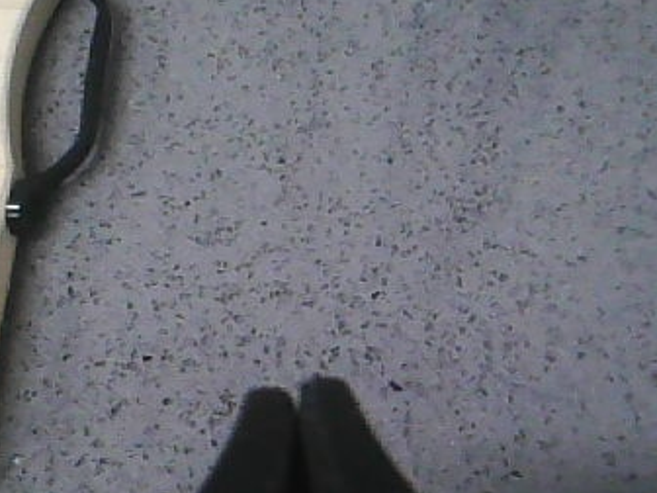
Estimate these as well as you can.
**Say the depth of the point at x=325, y=16.**
About 333 mm

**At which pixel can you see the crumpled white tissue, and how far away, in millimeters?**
No crumpled white tissue visible

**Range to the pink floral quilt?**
No pink floral quilt in view

**The point at x=204, y=313 — depth?**
About 287 mm

**Quick one: depth of the black handle?**
About 311 mm

